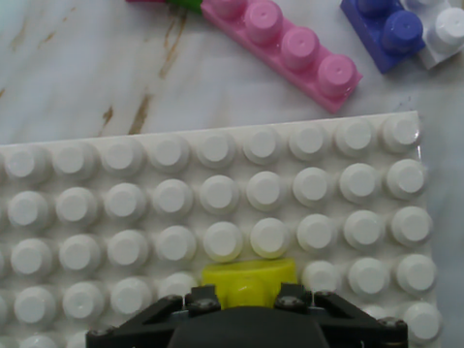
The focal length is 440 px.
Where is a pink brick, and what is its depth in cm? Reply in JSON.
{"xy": [322, 72], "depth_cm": 29.9}
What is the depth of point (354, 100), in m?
0.34
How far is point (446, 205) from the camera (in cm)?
33.1
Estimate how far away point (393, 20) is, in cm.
29.9
